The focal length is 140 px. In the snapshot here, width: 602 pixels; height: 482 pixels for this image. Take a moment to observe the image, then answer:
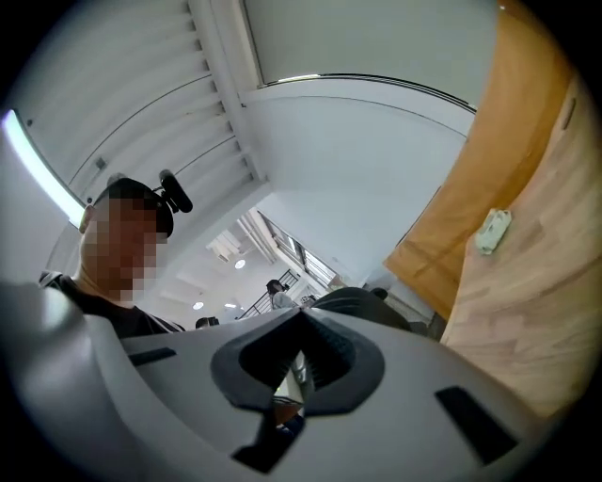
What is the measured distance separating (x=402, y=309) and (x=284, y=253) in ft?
15.555

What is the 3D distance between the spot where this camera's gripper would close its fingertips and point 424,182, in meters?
0.824

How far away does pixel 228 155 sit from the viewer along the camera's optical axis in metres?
1.401

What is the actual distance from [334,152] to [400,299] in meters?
1.254

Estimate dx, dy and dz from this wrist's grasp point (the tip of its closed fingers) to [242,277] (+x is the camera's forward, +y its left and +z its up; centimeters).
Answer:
(489.2, 220.0, -145.5)

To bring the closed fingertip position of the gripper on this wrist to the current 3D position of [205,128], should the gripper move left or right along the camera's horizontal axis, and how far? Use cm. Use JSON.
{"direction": "left", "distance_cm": 95.4}

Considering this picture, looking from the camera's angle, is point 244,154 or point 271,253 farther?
point 271,253

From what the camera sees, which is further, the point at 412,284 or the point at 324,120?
the point at 412,284

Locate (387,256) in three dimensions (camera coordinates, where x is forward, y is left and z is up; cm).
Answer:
(110.9, -74.7, -16.7)

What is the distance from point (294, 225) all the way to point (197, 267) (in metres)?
3.603

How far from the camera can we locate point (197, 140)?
1.067 meters

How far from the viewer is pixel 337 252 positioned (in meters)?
1.807

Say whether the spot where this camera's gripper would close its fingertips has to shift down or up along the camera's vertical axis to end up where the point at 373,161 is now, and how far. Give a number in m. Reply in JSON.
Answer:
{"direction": "up", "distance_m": 0.479}

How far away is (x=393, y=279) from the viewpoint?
117.7cm

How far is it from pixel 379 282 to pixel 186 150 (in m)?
2.488

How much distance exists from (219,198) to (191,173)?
47.1 centimetres

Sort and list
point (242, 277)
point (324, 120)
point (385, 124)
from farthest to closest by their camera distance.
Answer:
point (242, 277) > point (324, 120) > point (385, 124)

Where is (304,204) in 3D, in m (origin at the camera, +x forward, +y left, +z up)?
(1.598, -0.040, 0.374)

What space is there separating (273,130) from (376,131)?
89.2 centimetres

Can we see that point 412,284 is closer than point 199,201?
Yes

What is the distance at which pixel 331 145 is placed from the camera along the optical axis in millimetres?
810

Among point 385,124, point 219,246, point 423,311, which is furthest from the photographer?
point 219,246

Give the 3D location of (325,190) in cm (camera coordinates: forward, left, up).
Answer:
(116.7, -21.5, 40.0)

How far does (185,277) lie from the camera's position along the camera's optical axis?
11.555 feet

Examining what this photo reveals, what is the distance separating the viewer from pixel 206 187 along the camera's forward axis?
4.680 ft

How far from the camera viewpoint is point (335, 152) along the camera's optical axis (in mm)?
836

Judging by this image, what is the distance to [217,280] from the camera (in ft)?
15.282
